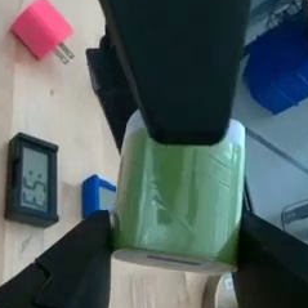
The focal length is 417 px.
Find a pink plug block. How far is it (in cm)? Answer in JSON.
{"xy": [41, 27], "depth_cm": 34.2}
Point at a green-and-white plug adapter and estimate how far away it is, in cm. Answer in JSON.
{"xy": [181, 195], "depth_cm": 8.3}
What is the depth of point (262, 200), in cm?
257.0
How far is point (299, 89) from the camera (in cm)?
311.4
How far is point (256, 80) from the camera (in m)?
3.142
